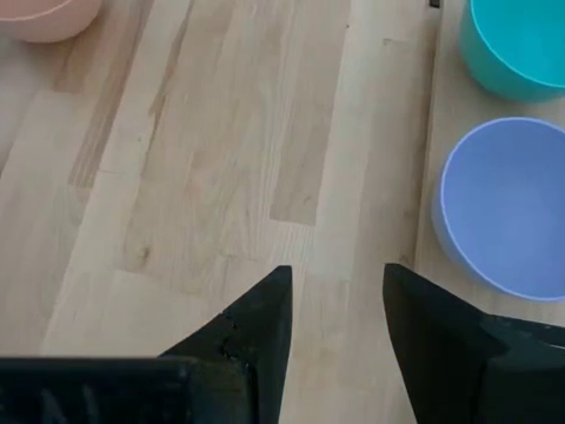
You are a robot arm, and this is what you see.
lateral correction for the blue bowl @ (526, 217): Right
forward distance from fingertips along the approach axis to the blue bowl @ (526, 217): 23 cm
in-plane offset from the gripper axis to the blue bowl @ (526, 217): Right by 20 cm, down by 7 cm
